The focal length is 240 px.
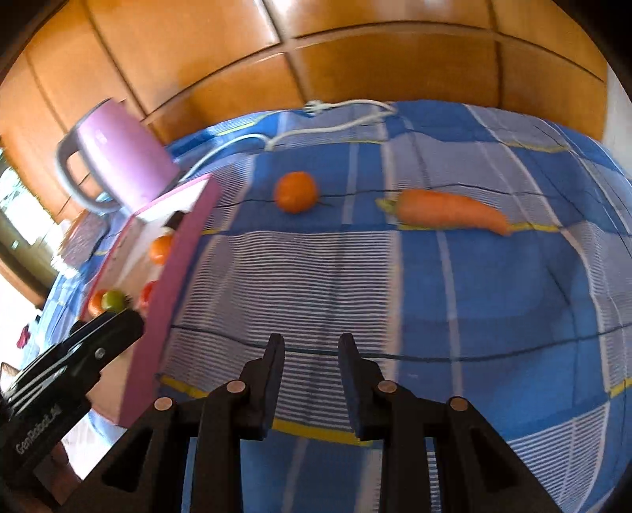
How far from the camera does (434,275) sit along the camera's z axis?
14.9 cm

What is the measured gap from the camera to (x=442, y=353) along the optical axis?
4.62 inches

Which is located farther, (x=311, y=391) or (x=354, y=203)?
(x=354, y=203)

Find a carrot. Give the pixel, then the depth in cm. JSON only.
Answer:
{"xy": [450, 213], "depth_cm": 15.2}

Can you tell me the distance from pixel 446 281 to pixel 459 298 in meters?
0.015

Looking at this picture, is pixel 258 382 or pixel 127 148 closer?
pixel 258 382

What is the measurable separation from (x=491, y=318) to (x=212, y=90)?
566mm

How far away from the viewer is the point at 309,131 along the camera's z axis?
267 millimetres

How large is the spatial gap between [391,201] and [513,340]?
13.7cm

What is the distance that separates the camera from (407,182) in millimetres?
211

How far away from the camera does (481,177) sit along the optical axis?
0.616 ft

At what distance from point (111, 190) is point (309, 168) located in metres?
0.351

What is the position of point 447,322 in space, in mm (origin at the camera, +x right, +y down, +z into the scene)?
(82, 29, 127)

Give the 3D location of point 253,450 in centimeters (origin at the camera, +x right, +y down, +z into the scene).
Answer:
(-3.4, 10.3, 11.3)

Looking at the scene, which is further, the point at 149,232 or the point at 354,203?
the point at 149,232

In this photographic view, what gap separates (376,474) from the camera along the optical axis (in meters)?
0.089

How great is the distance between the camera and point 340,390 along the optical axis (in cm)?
12.4

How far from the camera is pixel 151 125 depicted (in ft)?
1.387
